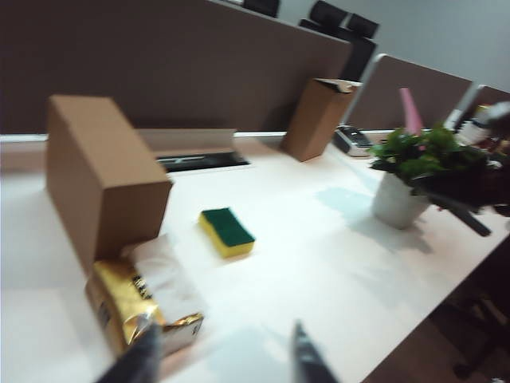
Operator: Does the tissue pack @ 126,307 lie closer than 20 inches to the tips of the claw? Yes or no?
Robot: yes
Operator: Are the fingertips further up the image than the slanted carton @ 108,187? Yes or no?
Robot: no
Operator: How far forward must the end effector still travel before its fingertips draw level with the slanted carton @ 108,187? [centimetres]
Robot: approx. 31.1 centimetres
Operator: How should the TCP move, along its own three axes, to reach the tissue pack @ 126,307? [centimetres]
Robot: left 15.8 centimetres, down 25.6 centimetres, forward 25.2 centimetres
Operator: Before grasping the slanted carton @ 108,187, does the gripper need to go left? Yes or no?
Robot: yes
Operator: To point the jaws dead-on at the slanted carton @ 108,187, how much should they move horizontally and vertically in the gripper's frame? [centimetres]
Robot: left 17.4 centimetres, down 12.3 centimetres
